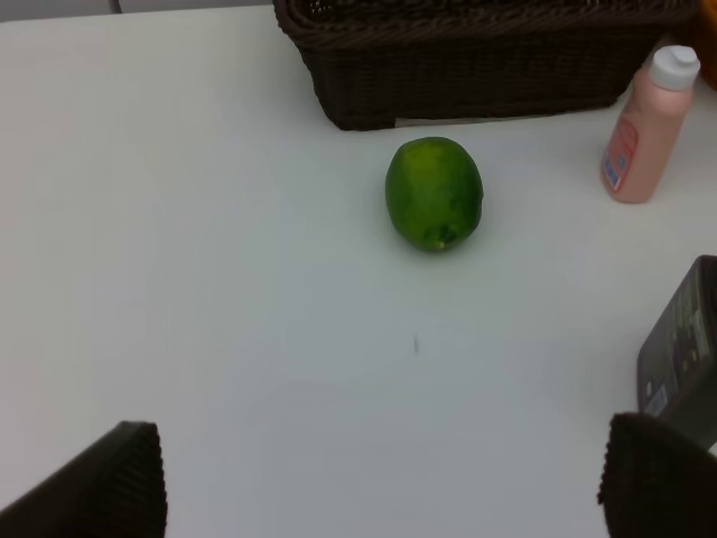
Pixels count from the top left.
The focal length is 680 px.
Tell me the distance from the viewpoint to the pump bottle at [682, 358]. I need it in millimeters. 324 mm
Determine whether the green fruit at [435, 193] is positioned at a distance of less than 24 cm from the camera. no
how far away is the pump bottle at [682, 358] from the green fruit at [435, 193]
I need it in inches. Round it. 7 in
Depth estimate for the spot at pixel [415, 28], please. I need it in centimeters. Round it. 43 cm
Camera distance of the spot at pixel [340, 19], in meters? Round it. 0.52 m
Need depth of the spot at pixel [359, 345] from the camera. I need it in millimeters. 408 mm
